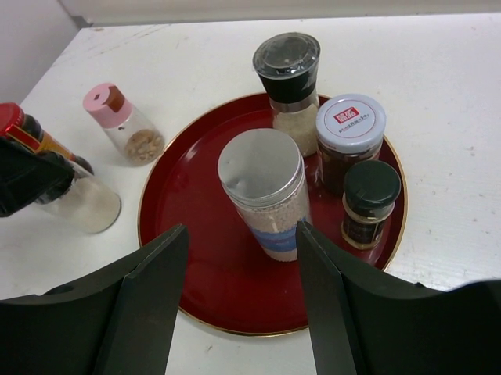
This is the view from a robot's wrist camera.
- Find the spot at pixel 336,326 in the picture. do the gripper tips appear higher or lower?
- higher
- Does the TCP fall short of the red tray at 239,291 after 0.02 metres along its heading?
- yes
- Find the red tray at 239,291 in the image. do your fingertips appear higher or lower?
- higher
